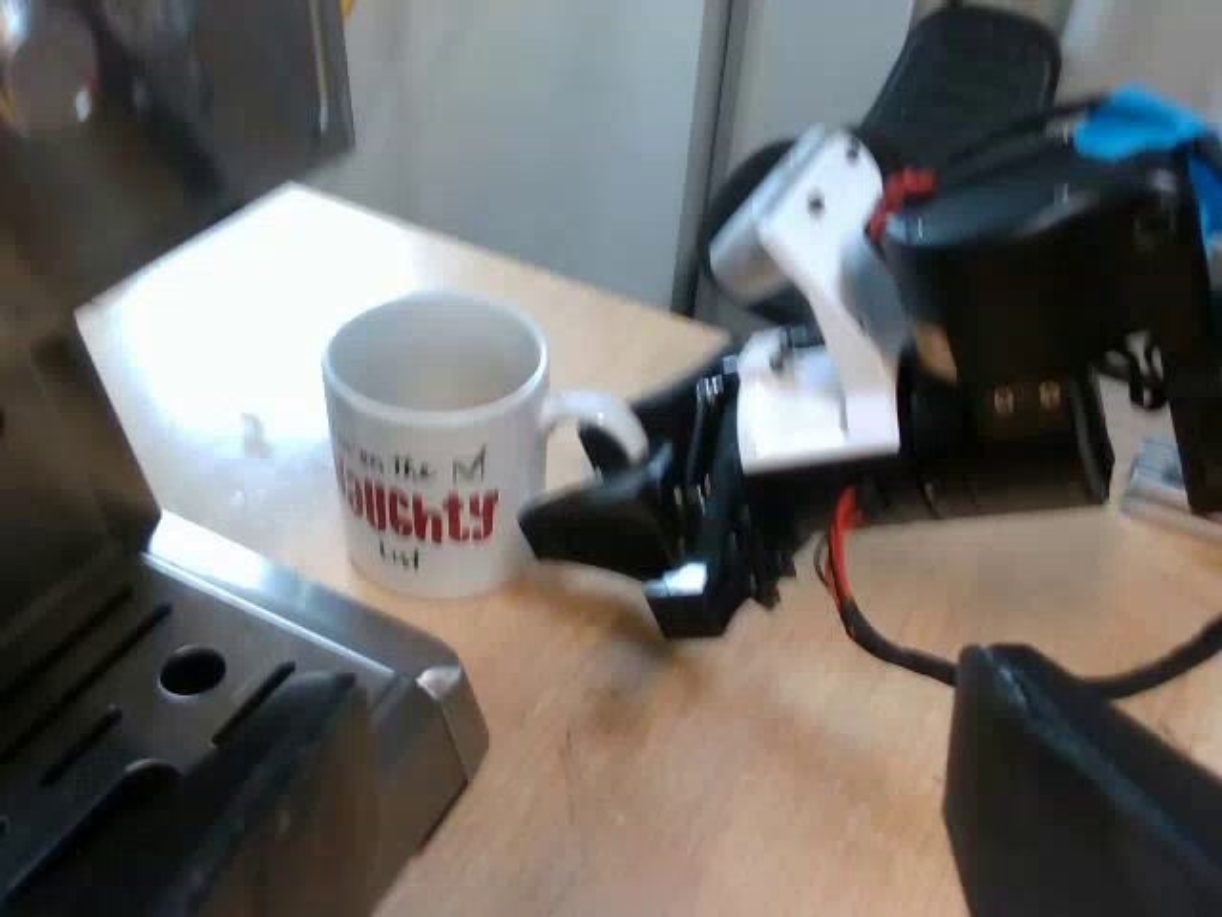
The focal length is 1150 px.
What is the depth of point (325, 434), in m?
0.515
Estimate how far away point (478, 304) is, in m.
0.442
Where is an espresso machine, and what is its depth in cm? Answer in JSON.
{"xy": [77, 556], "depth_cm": 36.6}
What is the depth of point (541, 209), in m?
1.375
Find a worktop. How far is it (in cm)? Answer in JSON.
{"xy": [631, 765], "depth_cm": 40.1}
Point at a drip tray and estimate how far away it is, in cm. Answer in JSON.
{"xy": [210, 707], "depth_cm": 33.6}
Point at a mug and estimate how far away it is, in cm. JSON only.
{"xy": [438, 444], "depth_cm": 39.0}
